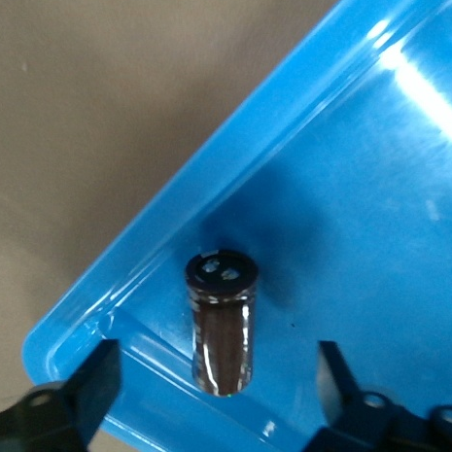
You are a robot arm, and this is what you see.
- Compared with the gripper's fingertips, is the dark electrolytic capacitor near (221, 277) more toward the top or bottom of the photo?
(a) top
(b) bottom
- a
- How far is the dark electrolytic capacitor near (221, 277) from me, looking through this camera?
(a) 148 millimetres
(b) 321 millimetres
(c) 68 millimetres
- a
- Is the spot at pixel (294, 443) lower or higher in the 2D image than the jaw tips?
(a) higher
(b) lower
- b
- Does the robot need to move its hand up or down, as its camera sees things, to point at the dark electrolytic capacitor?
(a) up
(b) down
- a
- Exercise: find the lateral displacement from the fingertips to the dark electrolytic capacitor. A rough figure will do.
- 2 millimetres to the right
